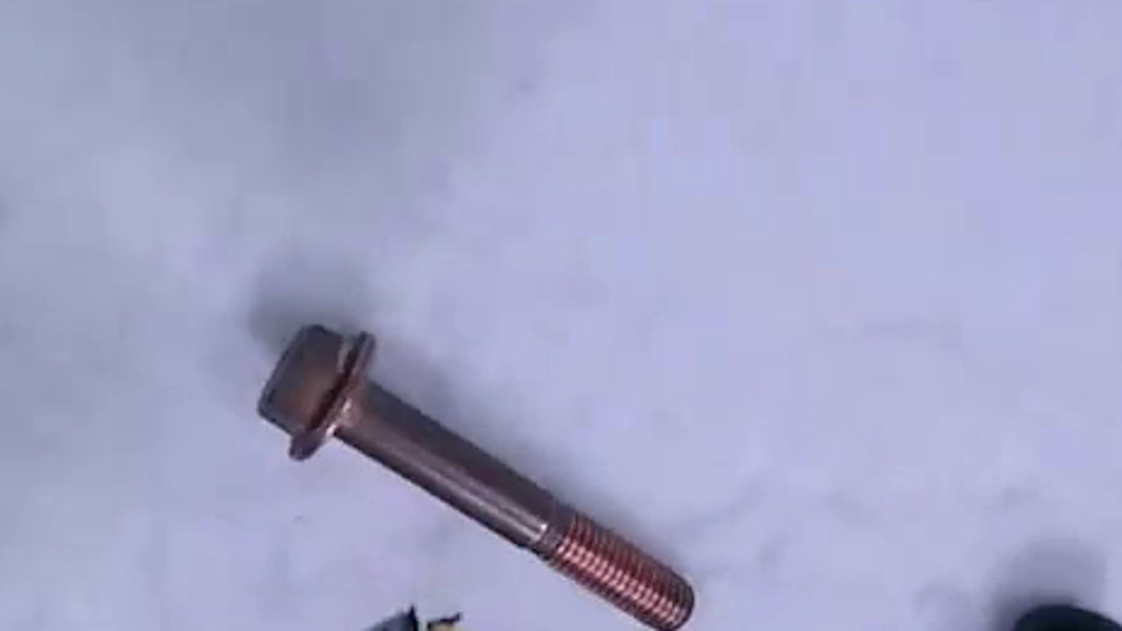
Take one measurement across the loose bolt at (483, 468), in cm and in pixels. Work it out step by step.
True size ~ 6.2 cm
Opposite edges: (275, 370), (627, 537)
Size in the image = sqrt((627 - 275)**2 + (537 - 370)**2) = 390 px
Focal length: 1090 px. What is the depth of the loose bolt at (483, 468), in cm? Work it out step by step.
Distance from the camera = focal length * true size / size in the image = 1090 * 6.2 / 390 = 17.3 cm
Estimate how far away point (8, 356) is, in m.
0.16
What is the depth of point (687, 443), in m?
0.17
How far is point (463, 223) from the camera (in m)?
0.16
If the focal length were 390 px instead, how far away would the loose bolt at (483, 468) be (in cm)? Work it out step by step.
Distance from the camera = focal length * true size / size in the image = 390 * 6.2 / 390 = 6.2 cm
